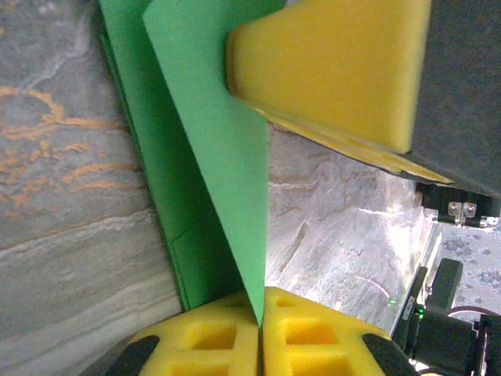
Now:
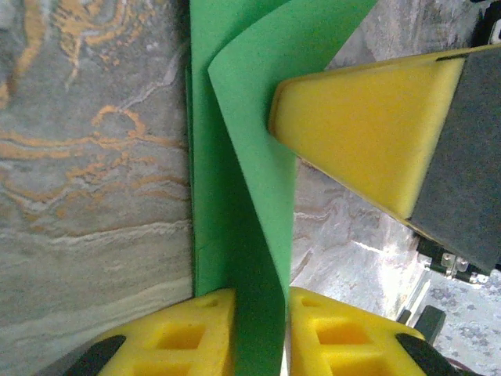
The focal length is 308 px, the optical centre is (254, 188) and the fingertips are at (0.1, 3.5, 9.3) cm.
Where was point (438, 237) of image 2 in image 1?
[446, 169]
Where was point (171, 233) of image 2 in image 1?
[131, 227]
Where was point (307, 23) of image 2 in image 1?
out of view
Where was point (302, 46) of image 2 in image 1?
out of view
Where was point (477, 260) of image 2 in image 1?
[493, 188]
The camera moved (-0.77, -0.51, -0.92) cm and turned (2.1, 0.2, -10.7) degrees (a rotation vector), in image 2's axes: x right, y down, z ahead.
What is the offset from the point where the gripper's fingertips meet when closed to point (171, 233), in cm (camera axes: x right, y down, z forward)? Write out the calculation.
Same point in image 1: (131, 227)
Lens distortion: small
Without the rotation = (131, 227) rotated by (-2.1, -0.2, 10.7) degrees = (123, 215)
Parallax in x = 123 - 171 = -48 px
Pixels from centre = 123 - 254 = -131 px
Depth = (focal length · move right - pixels from centre · move ahead) / parallax = (308 · (-0.77) - (-131) · (-0.92)) / (-48) = (-237.16 - 120.52) / (-48) = -357.68 / (-48) = 7.5 cm
Right of the camera = (x - centre x) · depth / focal length = (171 - 254) · 7.5 / 308 = -2.0 cm
Down from the camera = (y - centre y) · depth / focal length = (233 - 188) · 7.5 / 308 = 1.1 cm
From the fingertips = (right, down, depth) - fingertips = (-2.0, 1.1, 7.5) - (0.1, 3.5, 9.3) = (-2.1, -2.4, -1.8) cm
If I closed now, would that point be between the fingertips? no
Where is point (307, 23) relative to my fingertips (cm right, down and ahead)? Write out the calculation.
Same point in image 1: out of view, so can't triangulate
Estimated depth ≈ 8.3 cm
Right of the camera = (x - centre x) · depth / focal length = (307 - 254) · 8.3 / 308 = 1.4 cm
Down from the camera = (y - centre y) · depth / focal length = (23 - 188) · 8.3 / 308 = -4.4 cm
From the fingertips = (right, down, depth) - fingertips = (1.4, -4.4, 8.3) - (0.1, 3.5, 9.3) = (1.3, -7.9, -1.0) cm
If I closed now, would that point be between the fingertips? no
